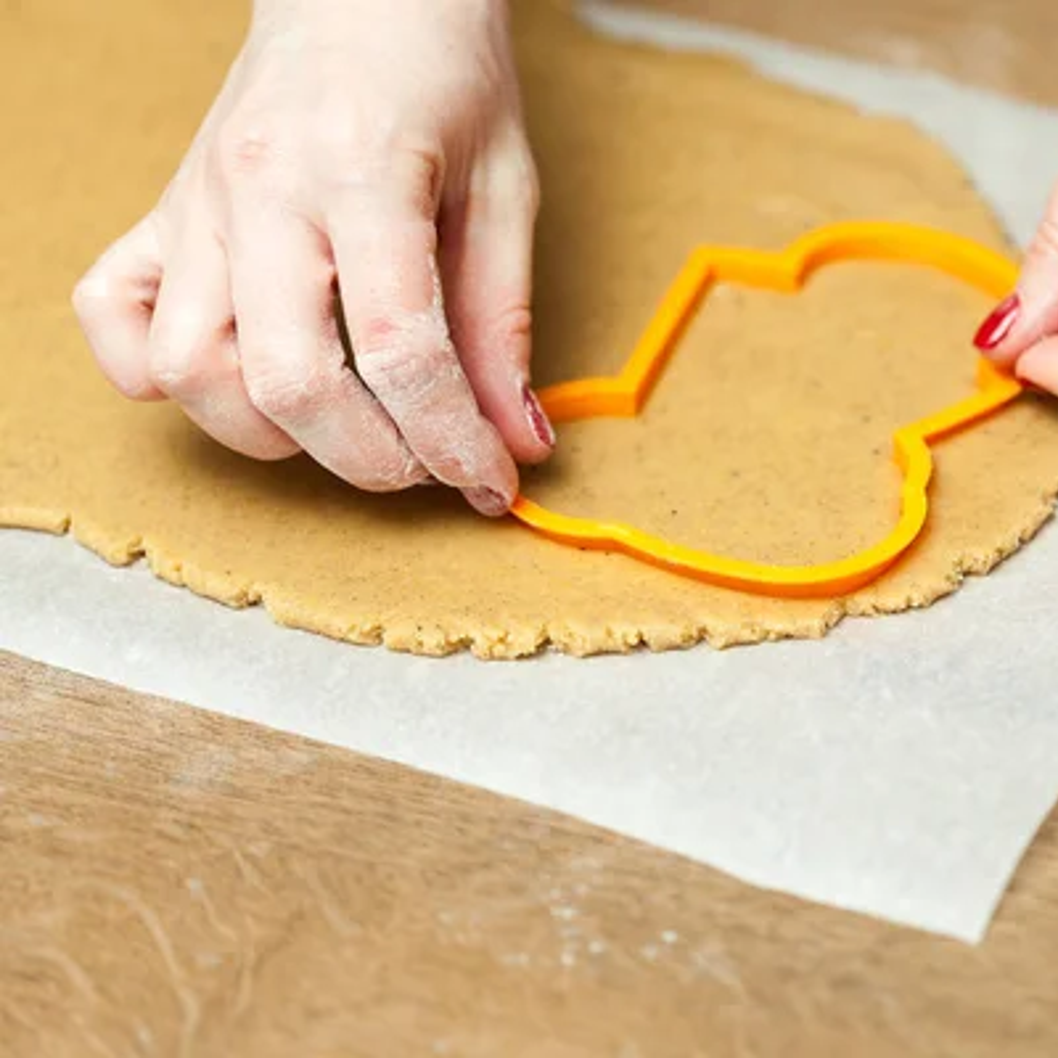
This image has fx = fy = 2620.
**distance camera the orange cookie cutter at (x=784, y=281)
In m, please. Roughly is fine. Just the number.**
0.55

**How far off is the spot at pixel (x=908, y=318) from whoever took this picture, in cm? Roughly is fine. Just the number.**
54

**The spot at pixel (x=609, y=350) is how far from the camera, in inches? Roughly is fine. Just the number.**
21

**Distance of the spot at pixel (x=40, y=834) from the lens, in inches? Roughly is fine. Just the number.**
17

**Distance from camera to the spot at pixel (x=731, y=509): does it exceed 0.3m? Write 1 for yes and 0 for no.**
1

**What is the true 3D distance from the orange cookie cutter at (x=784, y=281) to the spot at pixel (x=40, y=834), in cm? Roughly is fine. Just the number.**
19

